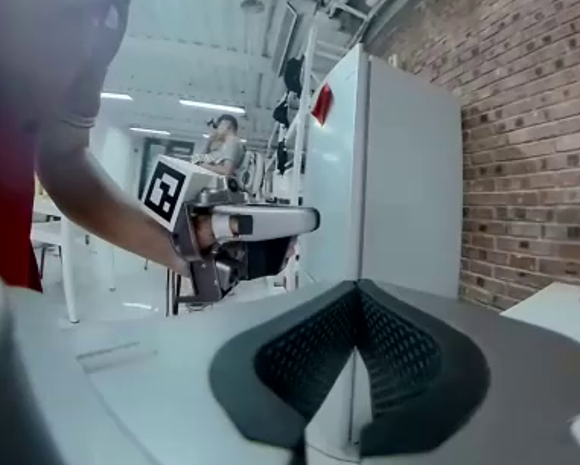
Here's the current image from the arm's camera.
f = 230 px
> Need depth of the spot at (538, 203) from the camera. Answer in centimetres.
47.7 centimetres
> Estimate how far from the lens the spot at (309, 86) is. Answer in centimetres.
107.8 centimetres
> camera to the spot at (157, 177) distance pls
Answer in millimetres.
252 millimetres
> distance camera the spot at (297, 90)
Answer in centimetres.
111.7 centimetres
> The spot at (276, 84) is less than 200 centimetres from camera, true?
no
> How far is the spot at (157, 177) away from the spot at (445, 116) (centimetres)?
92.6 centimetres
